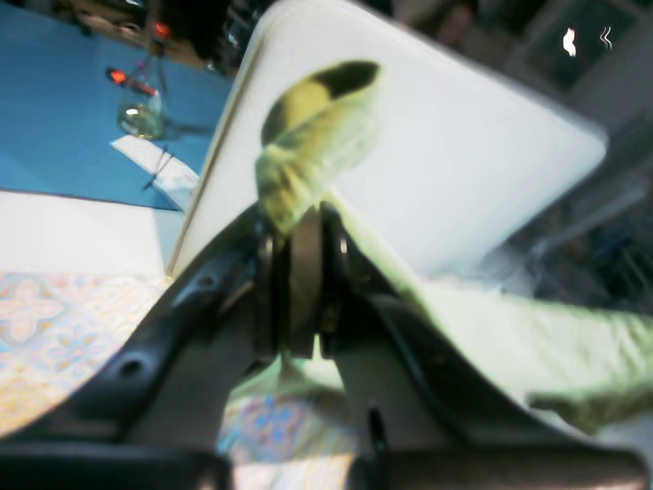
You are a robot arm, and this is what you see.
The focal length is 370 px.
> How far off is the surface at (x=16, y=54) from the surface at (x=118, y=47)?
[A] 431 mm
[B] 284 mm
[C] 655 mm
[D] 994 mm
[B]
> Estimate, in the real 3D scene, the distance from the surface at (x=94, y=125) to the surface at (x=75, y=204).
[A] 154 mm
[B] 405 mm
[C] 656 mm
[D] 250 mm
[D]
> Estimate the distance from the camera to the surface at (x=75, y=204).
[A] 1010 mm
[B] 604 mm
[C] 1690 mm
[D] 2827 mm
[B]
